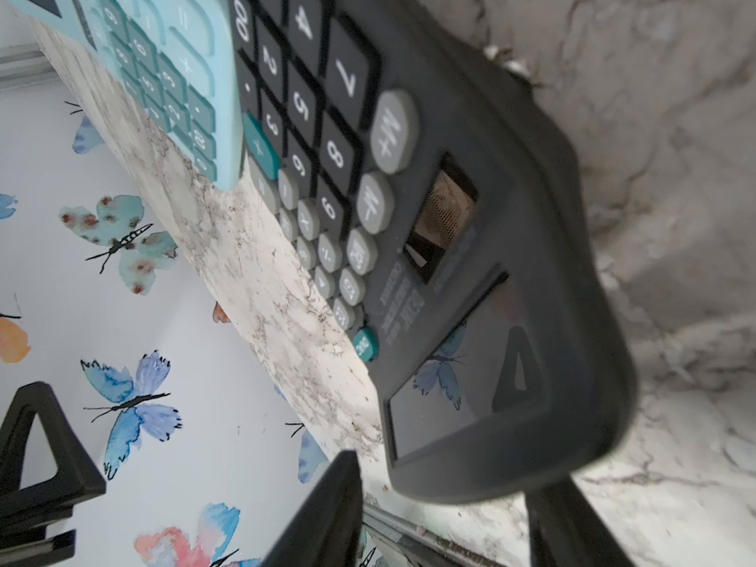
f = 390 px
Up or down from the gripper's aim in the wrist cam: how far to the black calculator at (x=416, y=213)? In cm, please.
=> up by 5.8
How far forward, along the gripper's axis, is the black calculator at (x=416, y=213) from the tips of the jaws? In cm, please. Digits only.
=> 1.7
